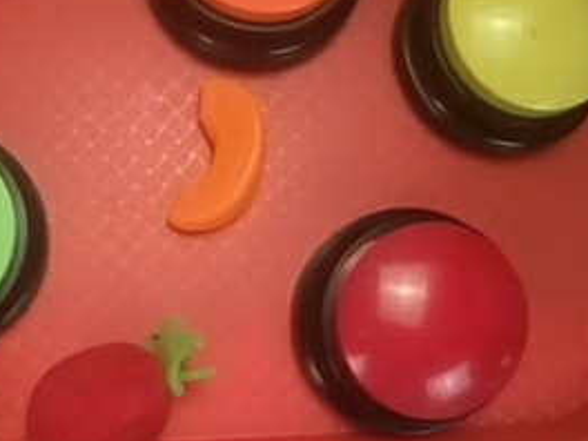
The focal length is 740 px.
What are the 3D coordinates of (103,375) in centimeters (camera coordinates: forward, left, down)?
(22.7, 6.0, 4.9)

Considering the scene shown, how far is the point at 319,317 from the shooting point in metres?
0.26

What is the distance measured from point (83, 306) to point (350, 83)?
0.13 m

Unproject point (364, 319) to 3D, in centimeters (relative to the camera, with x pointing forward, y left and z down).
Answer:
(25.2, -2.4, 3.3)

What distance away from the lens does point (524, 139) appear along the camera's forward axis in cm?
29.2

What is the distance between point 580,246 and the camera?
310mm

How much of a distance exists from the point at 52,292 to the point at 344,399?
0.11 meters

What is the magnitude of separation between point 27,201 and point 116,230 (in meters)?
0.04

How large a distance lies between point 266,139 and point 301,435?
111mm

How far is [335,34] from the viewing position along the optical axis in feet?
0.98

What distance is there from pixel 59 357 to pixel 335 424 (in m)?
0.11

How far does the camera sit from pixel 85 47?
0.28 metres

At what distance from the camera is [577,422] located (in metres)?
0.29

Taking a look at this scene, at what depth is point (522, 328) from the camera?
26.6cm

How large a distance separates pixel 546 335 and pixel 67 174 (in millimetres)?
193

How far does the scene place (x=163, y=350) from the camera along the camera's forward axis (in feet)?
0.81

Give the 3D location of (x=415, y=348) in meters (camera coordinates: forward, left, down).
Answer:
(0.251, -0.041, 0.042)

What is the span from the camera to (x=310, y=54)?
0.965ft
